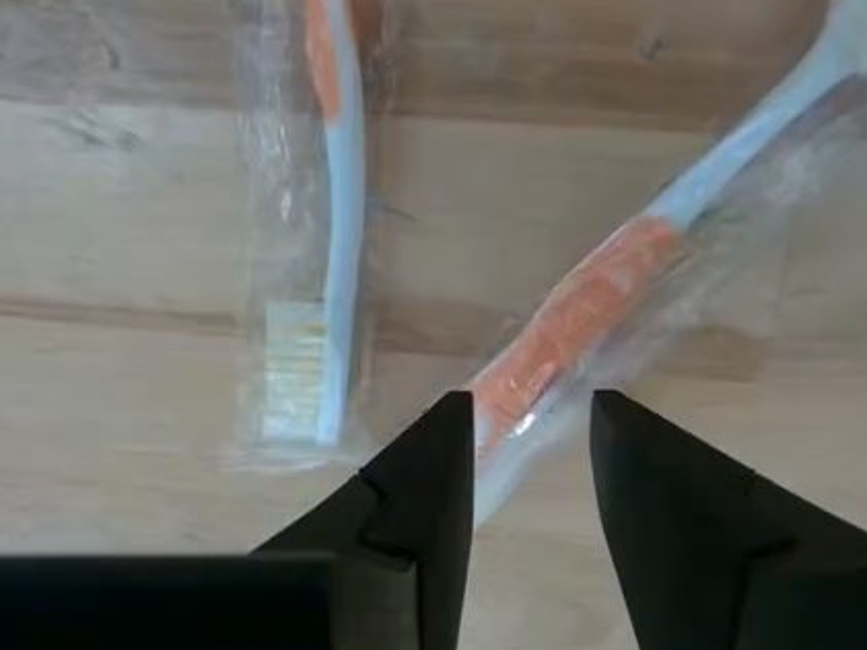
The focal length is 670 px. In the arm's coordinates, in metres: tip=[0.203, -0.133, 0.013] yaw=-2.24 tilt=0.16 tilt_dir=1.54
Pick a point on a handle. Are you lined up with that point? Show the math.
Handle: pixel (575, 321)
Spot straight below the gripper: (533, 347)
Error right in the picture ≈ 0.007 m
Error up in the picture ≈ 0.006 m
Picture right, in the arm's axes = (cos(yaw), sin(yaw)) = (cos(-2.24), sin(-2.24)) = (-0.620, -0.784)
Picture up, in the arm's axes = (-sin(yaw), cos(yaw)) = (0.784, -0.620)
Move = error right × picture right + error up × picture up = 0.007 × (-0.620, -0.784) + 0.006 × (0.784, -0.620) = (0.000, -0.009) m
Goal = tip + move = (0.203, -0.133) + (0.000, -0.009) = (0.203, -0.142) m
Length of the move = √(0.000² + (-0.009)²) = 0.009 m
Lined up (within 0.02 m)? 0.009 < 0.02, so yes
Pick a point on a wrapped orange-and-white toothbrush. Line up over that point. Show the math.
Wrapped orange-and-white toothbrush: pixel (709, 188)
Spot straight below the gripper: (533, 347)
Error right in the picture ≈ 0.027 m
Error up in the picture ≈ 0.033 m
Picture right, in the arm's axes = (cos(yaw), sin(yaw)) = (cos(-2.24), sin(-2.24)) = (-0.620, -0.784)
Picture up, in the arm's axes = (-sin(yaw), cos(yaw)) = (0.784, -0.620)
Move = error right × picture right + error up × picture up = 0.027 × (-0.620, -0.784) + 0.033 × (0.784, -0.620) = (0.009, -0.042) m
Goal = tip + move = (0.203, -0.133) + (0.009, -0.042) = (0.212, -0.175) m
Length of the move = √(0.009² + (-0.042)²) = 0.043 m
Lined up before moving (within 0.02 m)? 0.043 ≥ 0.02, so no
